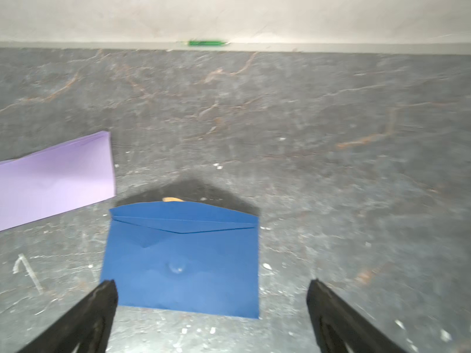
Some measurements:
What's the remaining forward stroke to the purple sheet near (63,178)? 22.2 cm
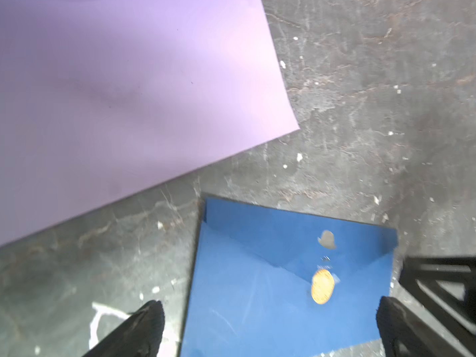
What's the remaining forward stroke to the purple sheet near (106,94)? 6.1 cm
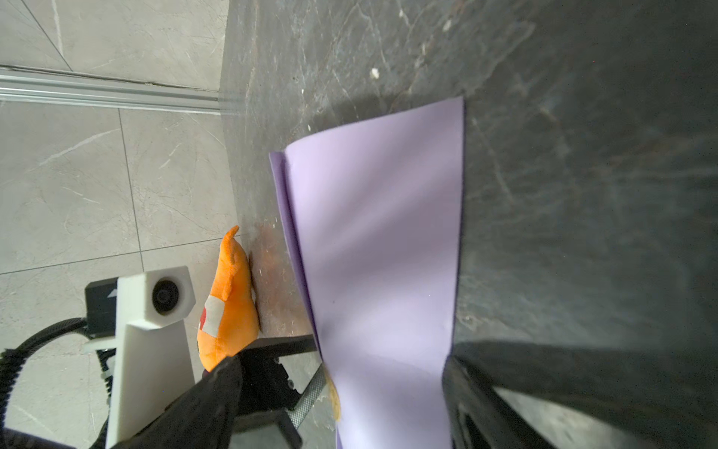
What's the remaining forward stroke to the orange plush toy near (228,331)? 21.6 cm
